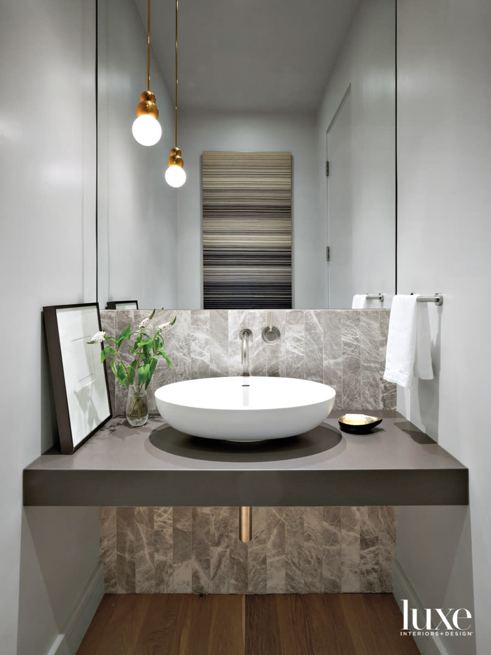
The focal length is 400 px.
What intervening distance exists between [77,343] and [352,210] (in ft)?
3.75

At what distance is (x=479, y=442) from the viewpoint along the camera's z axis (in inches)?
39.4

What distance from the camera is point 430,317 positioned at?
1294 mm

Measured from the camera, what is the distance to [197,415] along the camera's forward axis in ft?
3.44

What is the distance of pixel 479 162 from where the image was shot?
98 centimetres

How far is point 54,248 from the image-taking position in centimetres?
121

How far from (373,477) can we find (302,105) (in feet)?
4.50

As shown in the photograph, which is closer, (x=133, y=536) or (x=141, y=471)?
(x=141, y=471)

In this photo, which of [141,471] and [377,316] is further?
[377,316]

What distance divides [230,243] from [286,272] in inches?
9.8

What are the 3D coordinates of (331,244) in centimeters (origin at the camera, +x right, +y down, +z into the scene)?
(34, -33, 160)

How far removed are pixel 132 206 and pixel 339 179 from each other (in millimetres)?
831

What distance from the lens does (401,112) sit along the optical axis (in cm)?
153

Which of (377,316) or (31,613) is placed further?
(377,316)

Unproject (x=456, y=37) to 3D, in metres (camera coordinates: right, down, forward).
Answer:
(0.57, -0.78, 1.09)

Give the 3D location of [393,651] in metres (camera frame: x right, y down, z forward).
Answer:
(0.51, 1.11, 1.39)

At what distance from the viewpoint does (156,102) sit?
155cm

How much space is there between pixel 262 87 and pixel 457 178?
89 cm

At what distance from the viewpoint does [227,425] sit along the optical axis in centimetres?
105

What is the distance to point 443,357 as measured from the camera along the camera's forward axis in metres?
1.21

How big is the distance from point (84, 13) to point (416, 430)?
6.14 feet
